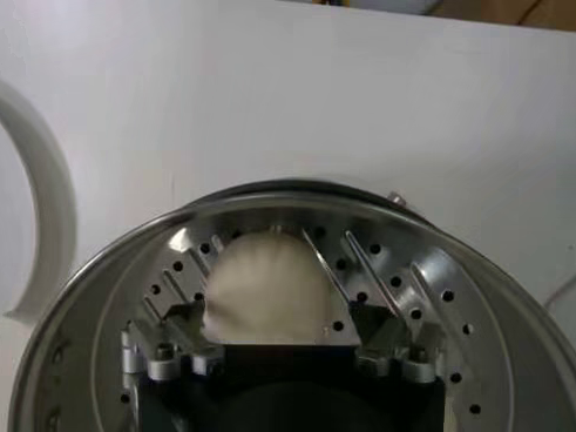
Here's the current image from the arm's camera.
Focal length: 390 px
Q: From the camera, how far is the surface at (72, 409)? Tell me briefly.
A: About 23.7 centimeters.
Q: Say how far the surface at (196, 116) is from the surface at (97, 287). Tell me briefly.
A: Estimated: 21.7 centimeters.
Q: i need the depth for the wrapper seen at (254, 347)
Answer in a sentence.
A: I don't see a wrapper.
Q: Where in the image do you see a perforated tray, and how far from the camera (in centimetres)?
A: (408, 294), 24.9 centimeters
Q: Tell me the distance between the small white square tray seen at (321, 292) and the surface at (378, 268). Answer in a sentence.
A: No small white square tray in view, so I can't say.
